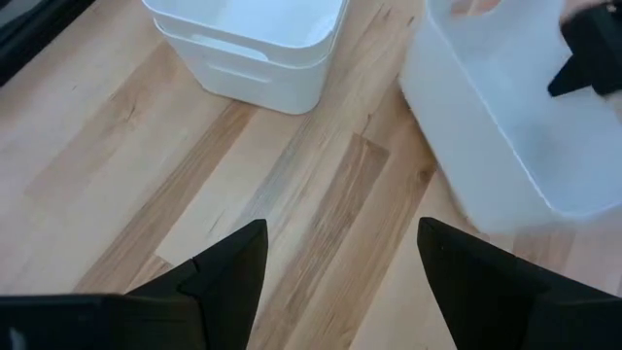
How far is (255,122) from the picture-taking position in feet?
0.993

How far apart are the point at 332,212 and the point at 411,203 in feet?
0.236

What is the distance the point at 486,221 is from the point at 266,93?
21.2 centimetres

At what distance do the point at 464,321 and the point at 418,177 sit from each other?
0.737 ft

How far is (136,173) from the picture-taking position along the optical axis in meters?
0.281

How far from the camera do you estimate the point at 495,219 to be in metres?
0.240

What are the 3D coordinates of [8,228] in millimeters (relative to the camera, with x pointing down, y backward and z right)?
(42, -262, -257)

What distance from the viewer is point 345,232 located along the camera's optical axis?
273 millimetres

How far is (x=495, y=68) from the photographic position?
334 millimetres

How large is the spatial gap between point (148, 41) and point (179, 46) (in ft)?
0.386

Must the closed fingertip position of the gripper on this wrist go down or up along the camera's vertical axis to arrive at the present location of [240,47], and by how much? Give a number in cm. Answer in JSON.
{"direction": "up", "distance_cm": 11.5}

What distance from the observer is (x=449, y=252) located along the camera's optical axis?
8.4 cm

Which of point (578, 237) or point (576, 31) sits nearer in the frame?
point (576, 31)

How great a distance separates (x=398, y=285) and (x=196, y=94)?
0.846ft

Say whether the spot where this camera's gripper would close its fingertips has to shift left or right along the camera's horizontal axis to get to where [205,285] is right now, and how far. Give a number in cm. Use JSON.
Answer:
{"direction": "left", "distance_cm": 3.2}

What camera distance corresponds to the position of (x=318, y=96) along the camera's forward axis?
29.1 cm

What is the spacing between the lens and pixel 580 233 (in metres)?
0.282

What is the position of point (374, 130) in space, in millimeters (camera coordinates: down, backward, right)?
(-47, -305, 59)

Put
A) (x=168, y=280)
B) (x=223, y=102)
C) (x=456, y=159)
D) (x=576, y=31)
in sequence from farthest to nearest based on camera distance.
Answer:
1. (x=223, y=102)
2. (x=456, y=159)
3. (x=576, y=31)
4. (x=168, y=280)

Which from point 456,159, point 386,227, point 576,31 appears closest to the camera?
point 576,31

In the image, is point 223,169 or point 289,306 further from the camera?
point 223,169

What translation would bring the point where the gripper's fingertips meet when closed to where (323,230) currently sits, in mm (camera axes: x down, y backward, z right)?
(26, -163, -2)

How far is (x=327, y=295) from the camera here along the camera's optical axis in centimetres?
25.6

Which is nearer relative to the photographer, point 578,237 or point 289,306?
point 289,306

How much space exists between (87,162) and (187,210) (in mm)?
104

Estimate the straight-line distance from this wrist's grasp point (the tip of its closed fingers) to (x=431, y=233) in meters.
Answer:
0.029

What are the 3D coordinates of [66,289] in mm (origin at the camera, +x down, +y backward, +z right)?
(88, -249, -198)
